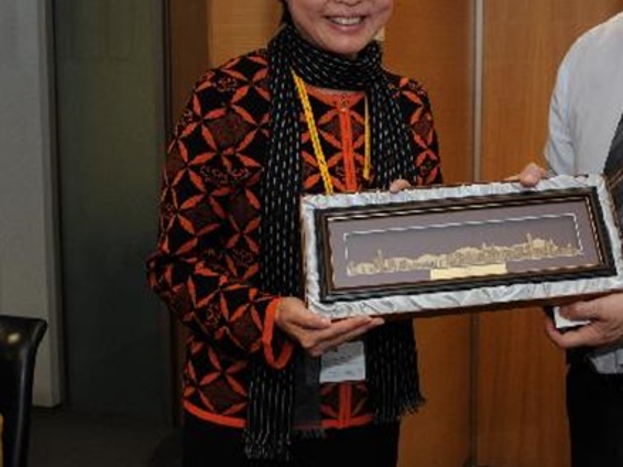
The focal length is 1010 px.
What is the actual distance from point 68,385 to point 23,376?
69.6 inches

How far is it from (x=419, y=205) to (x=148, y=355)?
225 centimetres

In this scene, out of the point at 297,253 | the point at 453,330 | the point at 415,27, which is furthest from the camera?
the point at 453,330

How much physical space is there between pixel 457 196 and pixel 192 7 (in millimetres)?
2008

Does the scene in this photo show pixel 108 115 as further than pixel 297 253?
Yes

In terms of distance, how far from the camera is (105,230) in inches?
139

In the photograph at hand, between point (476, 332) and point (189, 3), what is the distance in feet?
5.09

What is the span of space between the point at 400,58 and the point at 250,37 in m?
0.59

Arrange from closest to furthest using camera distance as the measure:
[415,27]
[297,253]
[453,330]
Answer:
[297,253] < [415,27] < [453,330]

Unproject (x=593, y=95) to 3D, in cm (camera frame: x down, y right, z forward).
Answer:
(-24, 50, 174)

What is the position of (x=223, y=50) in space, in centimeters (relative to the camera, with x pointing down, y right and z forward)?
(-45, -21, 249)

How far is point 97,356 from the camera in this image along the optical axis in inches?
146

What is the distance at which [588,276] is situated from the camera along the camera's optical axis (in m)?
1.54

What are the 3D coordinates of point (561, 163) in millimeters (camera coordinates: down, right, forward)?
(-132, 477, 1892)

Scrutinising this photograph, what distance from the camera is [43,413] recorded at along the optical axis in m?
3.63

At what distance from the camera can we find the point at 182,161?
5.44ft

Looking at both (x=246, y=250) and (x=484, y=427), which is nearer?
(x=246, y=250)

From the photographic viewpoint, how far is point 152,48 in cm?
346

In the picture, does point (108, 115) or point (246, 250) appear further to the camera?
point (108, 115)

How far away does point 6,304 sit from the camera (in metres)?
3.17

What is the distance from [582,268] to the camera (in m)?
1.55

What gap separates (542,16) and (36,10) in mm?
1663

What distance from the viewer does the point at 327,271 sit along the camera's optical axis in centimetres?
155
